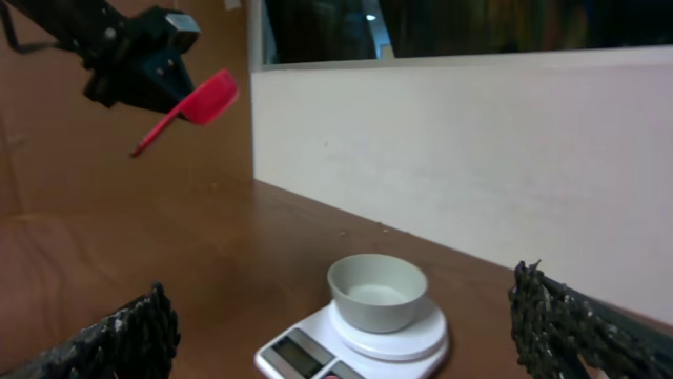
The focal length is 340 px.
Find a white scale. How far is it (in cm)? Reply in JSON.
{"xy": [323, 348], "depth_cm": 38.2}
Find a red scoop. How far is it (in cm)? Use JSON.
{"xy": [204, 104], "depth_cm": 32.8}
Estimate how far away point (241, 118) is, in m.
1.090
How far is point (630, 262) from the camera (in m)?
0.497
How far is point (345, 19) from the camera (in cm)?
86.2
